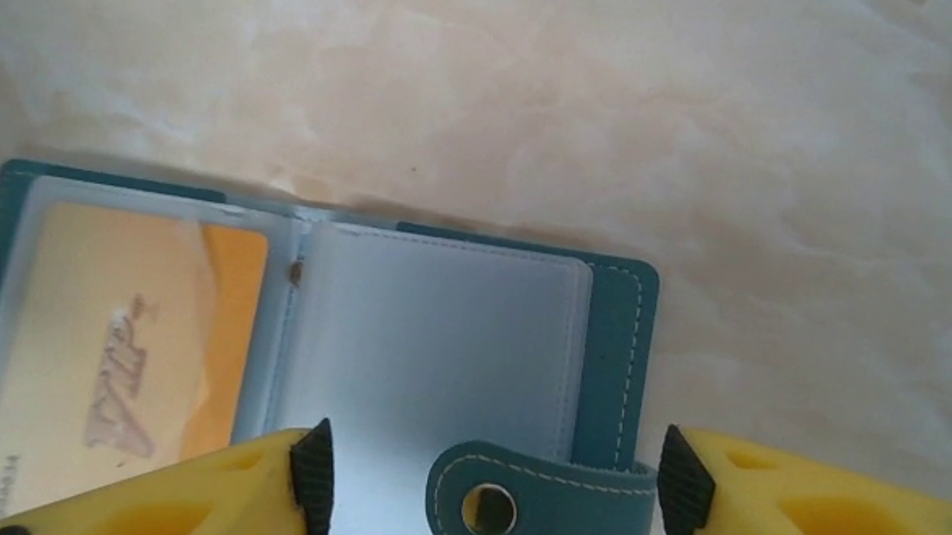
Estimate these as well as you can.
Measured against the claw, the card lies left.
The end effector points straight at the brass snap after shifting 0.1 cm left and 2.6 cm down.
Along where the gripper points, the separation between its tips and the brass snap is 1.4 cm.
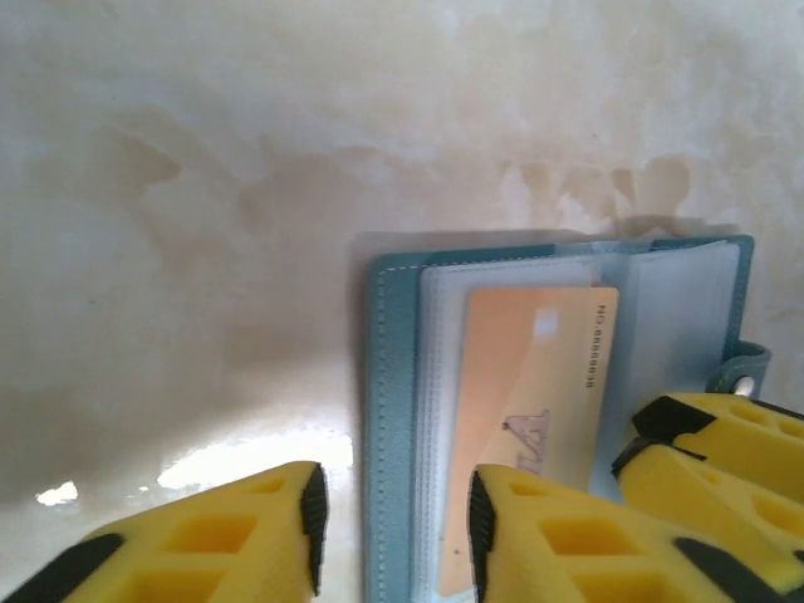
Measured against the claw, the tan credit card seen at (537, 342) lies right.
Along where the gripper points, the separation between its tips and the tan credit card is 4.7 cm.
